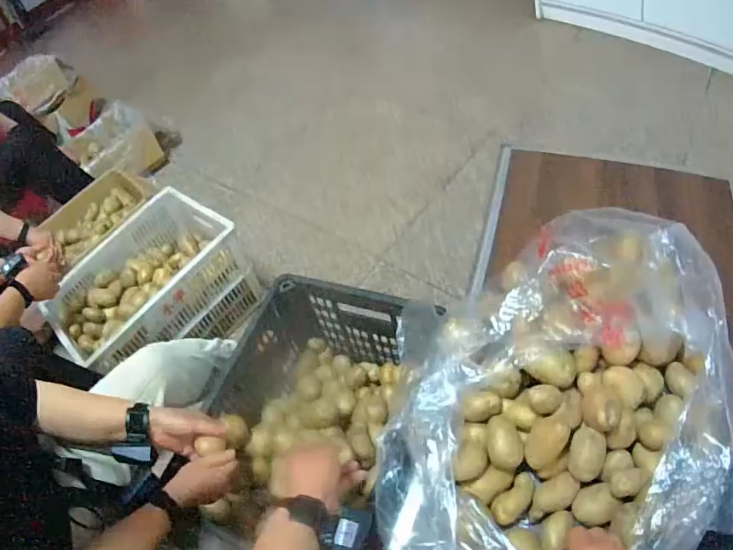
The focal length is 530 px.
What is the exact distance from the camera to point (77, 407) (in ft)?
2.230

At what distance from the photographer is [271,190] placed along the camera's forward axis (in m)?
1.570

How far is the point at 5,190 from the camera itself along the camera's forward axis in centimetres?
130.5

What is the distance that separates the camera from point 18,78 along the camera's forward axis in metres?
1.957

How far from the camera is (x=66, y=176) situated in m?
1.521

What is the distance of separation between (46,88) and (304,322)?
1.748 m

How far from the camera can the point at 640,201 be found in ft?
3.230

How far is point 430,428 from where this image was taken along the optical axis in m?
0.678

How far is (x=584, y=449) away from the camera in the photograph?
61.6 cm

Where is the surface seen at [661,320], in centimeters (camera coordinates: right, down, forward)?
(42.4, 6.1, 66.5)

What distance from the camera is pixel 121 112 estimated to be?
71.22 inches

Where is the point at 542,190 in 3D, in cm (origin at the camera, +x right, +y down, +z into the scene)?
(36.3, -17.2, 102.9)

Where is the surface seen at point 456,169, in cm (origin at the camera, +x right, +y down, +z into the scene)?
(26.5, -30.7, 149.3)

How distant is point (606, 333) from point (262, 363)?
63.9 centimetres
